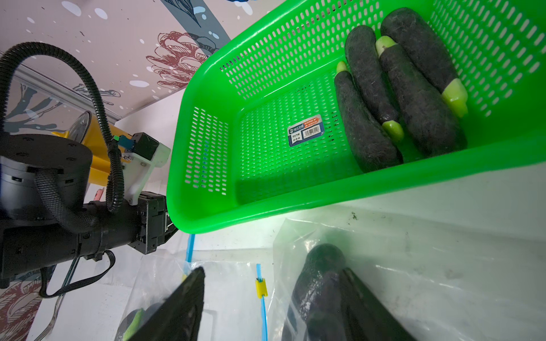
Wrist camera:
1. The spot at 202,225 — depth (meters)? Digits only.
0.202
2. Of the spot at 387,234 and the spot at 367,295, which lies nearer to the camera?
spot at 367,295
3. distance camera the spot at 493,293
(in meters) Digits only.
0.151
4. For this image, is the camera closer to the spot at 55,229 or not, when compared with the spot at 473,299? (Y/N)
N.
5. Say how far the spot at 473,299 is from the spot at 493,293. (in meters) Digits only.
0.014
